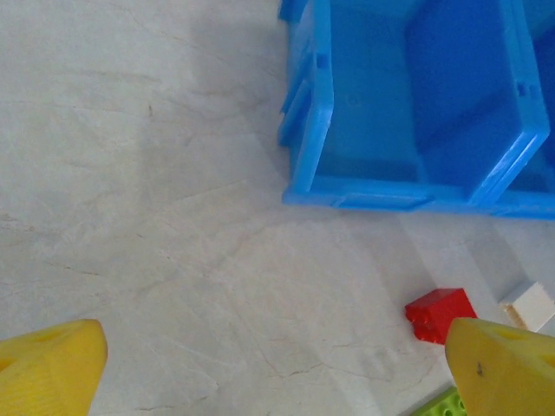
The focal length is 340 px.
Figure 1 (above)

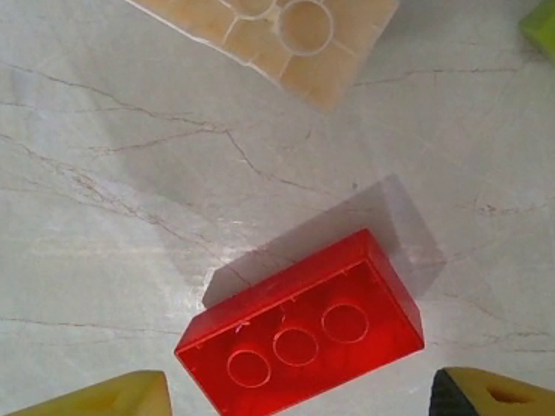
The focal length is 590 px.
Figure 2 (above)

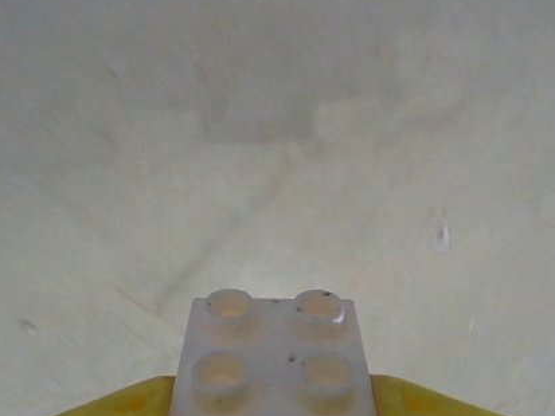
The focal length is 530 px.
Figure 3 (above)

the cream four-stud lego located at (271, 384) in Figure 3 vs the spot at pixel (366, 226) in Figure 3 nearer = cream four-stud lego located at (271, 384) in Figure 3
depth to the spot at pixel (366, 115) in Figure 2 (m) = 0.16
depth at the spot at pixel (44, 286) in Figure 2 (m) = 0.20
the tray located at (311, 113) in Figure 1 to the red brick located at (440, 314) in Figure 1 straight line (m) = 0.19
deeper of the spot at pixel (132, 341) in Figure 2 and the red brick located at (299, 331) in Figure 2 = spot at pixel (132, 341) in Figure 2
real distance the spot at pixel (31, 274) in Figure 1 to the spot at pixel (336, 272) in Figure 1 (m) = 0.23
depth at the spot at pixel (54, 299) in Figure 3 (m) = 0.17
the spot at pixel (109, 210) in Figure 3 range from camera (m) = 0.16
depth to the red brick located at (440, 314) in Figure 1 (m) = 0.27
